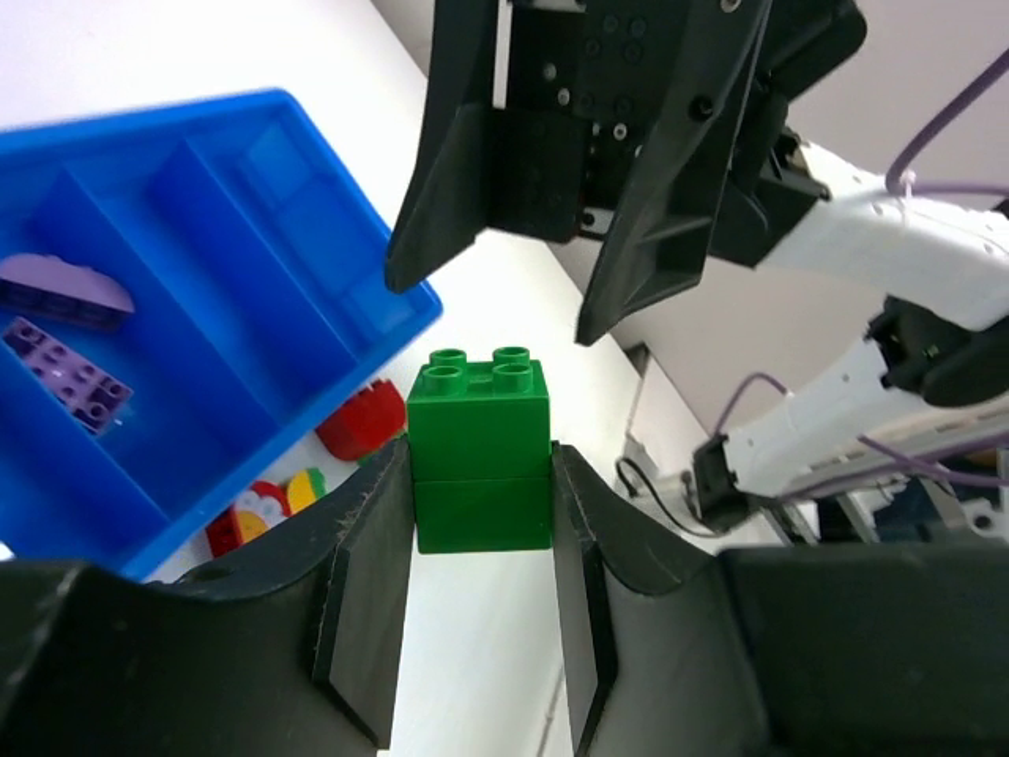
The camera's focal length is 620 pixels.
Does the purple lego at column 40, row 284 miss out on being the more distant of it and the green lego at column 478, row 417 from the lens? No.
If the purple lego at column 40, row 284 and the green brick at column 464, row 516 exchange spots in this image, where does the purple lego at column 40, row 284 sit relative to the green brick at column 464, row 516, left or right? Right.
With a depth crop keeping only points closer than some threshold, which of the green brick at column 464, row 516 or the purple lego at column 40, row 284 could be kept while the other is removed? The green brick.
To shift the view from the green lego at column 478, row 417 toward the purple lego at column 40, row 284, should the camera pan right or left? Left.
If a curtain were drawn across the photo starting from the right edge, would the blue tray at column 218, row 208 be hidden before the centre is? No.
